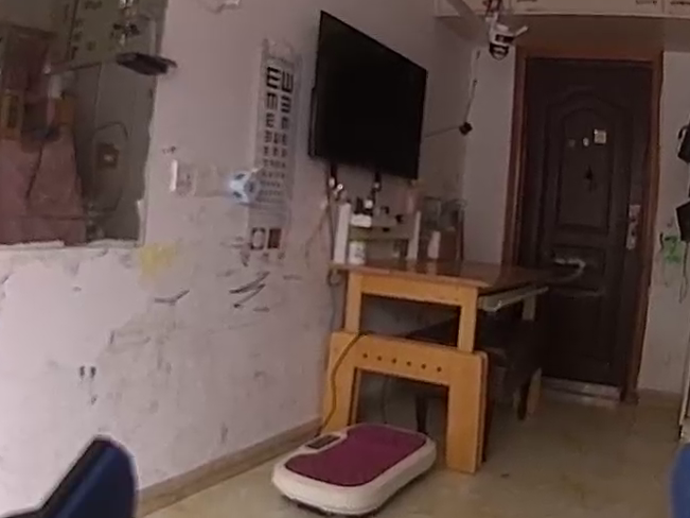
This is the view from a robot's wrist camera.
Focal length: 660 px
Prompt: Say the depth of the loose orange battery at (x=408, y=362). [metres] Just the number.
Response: Not in this picture

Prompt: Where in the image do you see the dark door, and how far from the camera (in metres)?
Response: (x=587, y=225), 3.51 meters

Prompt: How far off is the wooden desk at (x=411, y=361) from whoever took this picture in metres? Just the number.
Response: 2.43

